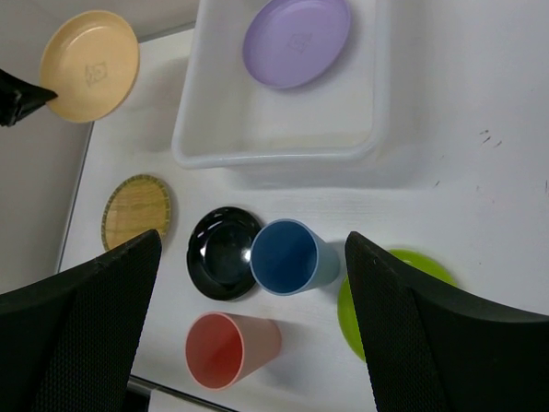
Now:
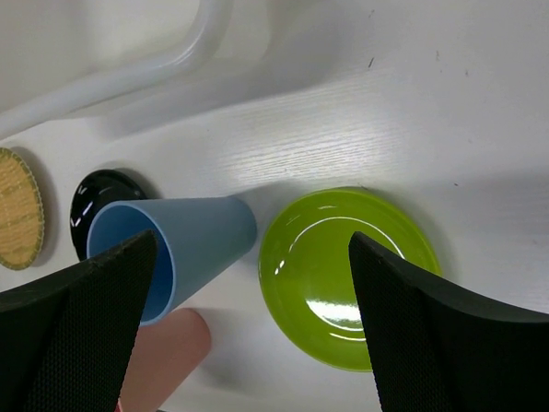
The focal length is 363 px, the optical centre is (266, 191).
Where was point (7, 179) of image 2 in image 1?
[141, 198]
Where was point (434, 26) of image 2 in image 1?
[477, 173]
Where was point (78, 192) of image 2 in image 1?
[206, 218]
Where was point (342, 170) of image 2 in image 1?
[408, 241]
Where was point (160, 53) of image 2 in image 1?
[340, 149]
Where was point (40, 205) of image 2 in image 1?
[167, 220]
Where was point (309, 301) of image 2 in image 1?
hidden
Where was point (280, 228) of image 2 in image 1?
hidden
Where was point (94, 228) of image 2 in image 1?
[262, 232]
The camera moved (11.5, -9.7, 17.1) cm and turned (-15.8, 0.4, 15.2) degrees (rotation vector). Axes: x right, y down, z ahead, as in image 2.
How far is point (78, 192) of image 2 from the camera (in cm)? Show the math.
Same point in image 1: (206, 218)
Lens distortion: small
Corrected for the turn = (206, 218) rotated by (15.8, -0.4, -15.2) degrees = (199, 134)
Disparity in x = 199 - 78 = 121 px
Pixels from centre = 199 - 266 = -67 px
Depth = (focal length * move right - pixels from centre * move ahead) / disparity = (363 * 11.5 - (-67) * 17.1) / 121 = (4174.5 - (-1145.7)) / 121 = 5320.2 / 121 = 44.0 cm
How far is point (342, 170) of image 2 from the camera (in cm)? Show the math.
Same point in image 1: (408, 241)
Lens distortion: small
Corrected for the turn = (408, 241) rotated by (15.8, -0.4, -15.2) degrees = (402, 102)
Disparity in y = 102 - 170 = -68 px
Pixels from centre = 102 - 191 = -89 px
Depth = (focal length * move down - pixels from centre * move ahead) / disparity = (363 * (-9.7) - (-89) * 17.1) / (-68) = (-3521.1 - (-1521.9)) / (-68) = -1999.2 / (-68) = 29.4 cm
